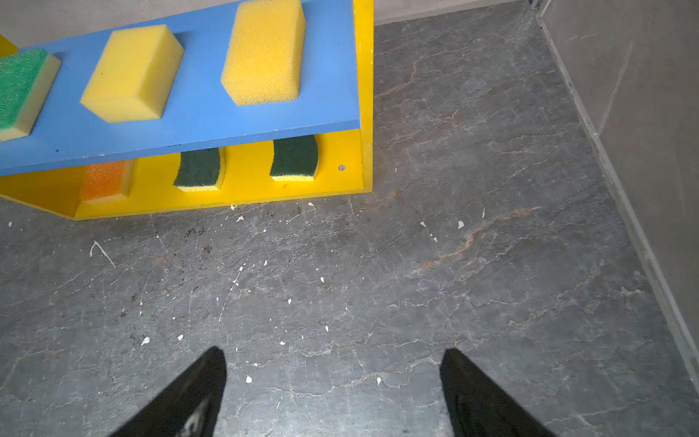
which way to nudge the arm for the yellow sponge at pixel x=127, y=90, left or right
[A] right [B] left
[B]
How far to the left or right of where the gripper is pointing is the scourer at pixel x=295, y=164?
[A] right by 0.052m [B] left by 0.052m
[B]
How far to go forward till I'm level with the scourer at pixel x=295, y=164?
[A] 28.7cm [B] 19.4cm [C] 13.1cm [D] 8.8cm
[A]
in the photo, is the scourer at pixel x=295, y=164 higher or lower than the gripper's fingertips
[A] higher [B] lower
[A]
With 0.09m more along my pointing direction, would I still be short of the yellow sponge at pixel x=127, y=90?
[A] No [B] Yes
[B]
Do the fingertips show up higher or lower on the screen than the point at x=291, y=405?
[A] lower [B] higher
[B]
